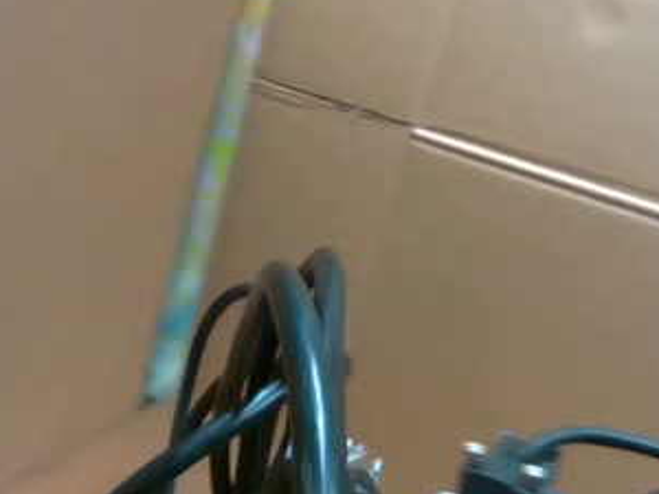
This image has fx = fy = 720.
far object pixel (493,475) vs pixel (121,396):
Pixel (121,396).
pixel (607,196) z-depth:
72.5 centimeters.
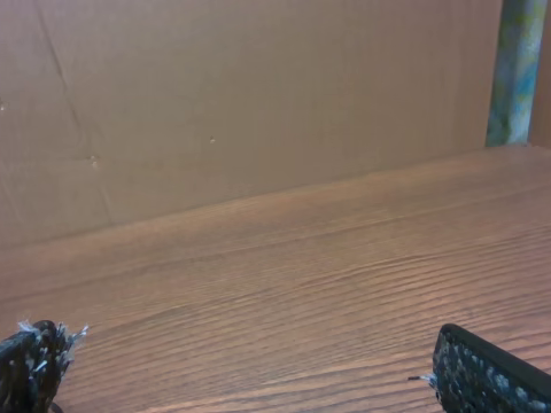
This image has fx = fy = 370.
far object pixel (480,202) vs pixel (333,139):
Pixel (333,139).
pixel (440,353) z-depth:
9.7 centimeters.
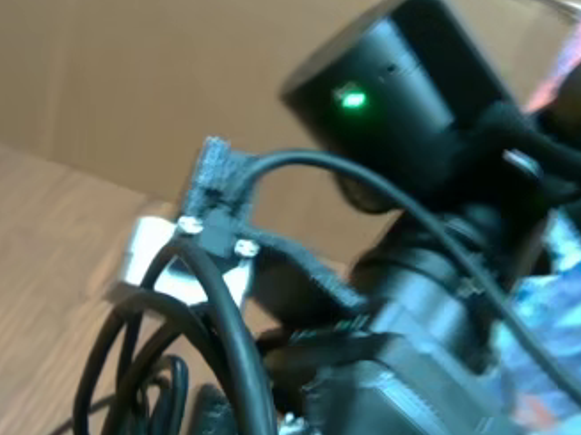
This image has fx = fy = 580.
far object pixel (61,181) vs pixel (411,290):
Pixel (61,181).
pixel (119,210) z-depth:
81.1 centimeters.
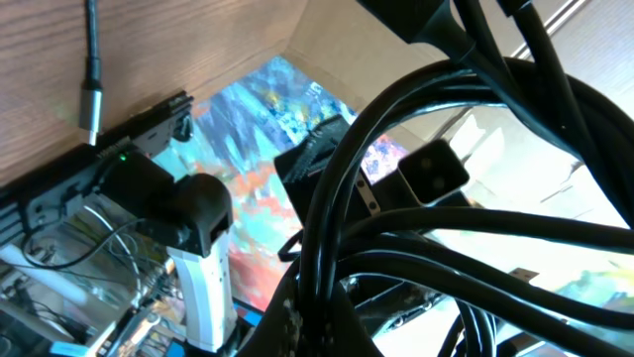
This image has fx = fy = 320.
far object pixel (212,285) vs pixel (609,272):
Pixel (609,272).
pixel (485,227) z-depth:
9.3 centimeters.
